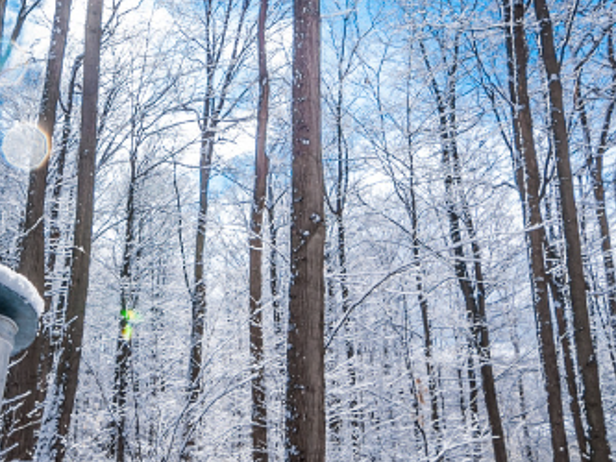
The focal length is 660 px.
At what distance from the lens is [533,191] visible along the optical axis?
8.23m

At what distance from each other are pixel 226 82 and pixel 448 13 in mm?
4194

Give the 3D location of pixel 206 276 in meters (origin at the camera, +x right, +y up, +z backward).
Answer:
(-2.34, -0.99, -14.79)

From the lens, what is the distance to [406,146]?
13.0 metres

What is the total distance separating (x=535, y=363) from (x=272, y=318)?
5.47 meters

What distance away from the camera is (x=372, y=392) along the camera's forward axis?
14462mm

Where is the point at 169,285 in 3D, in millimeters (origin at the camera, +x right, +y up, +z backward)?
(-3511, -1344, -16321)

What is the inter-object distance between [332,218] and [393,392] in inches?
189

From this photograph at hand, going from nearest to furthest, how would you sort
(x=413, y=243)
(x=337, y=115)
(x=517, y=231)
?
(x=517, y=231), (x=413, y=243), (x=337, y=115)

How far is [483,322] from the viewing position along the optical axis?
40.4 ft

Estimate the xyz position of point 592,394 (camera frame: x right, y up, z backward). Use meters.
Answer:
(2.58, -1.51, -7.34)

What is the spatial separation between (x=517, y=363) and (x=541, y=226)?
798 cm

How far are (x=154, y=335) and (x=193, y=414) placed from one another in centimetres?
935

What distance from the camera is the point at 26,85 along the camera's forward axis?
35.1ft

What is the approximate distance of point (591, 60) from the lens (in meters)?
11.4

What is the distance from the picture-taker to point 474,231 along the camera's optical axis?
12.4m

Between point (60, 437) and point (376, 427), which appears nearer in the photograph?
point (60, 437)

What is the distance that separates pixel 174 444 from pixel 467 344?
7.04m

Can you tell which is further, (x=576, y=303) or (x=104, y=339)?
(x=104, y=339)

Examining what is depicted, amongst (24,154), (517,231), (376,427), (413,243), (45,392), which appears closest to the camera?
(45,392)

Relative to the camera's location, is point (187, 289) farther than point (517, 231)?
Yes

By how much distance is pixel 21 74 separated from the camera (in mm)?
9227

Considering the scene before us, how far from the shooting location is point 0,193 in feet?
45.5
